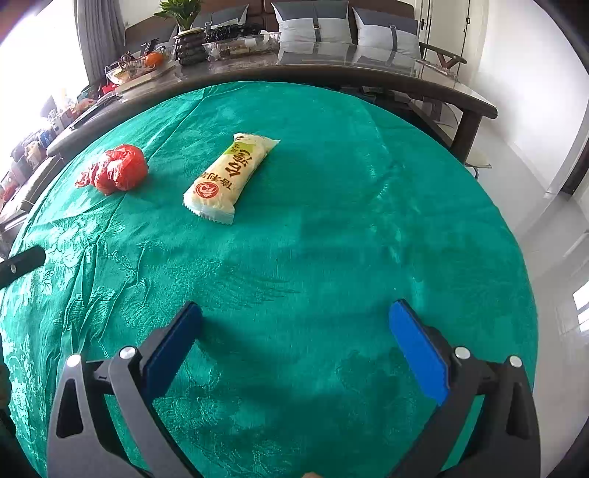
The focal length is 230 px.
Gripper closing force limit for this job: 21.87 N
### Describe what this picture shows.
A gripper with blue-padded fingers is over a round table with a green cover, on which lie a wrapped snack and a crumpled red plastic item, with a dark table and a cushioned sofa behind.

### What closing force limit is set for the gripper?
21.87 N

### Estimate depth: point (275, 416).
8.0 cm

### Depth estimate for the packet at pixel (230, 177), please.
14.4 cm

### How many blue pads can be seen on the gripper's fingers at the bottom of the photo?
Two

